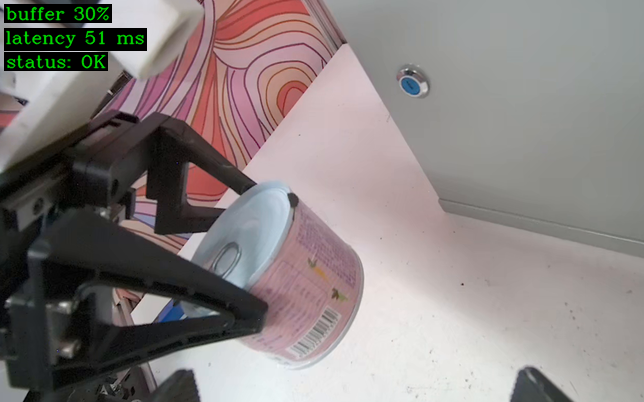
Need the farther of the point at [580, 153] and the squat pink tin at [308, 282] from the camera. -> the point at [580, 153]
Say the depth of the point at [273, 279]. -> ~0.155 m
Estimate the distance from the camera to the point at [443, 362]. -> ~0.299 m
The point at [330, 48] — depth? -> ~0.889 m
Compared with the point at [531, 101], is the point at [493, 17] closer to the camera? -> yes
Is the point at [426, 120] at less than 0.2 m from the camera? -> no
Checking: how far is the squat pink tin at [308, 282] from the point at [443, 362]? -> ~0.200 m
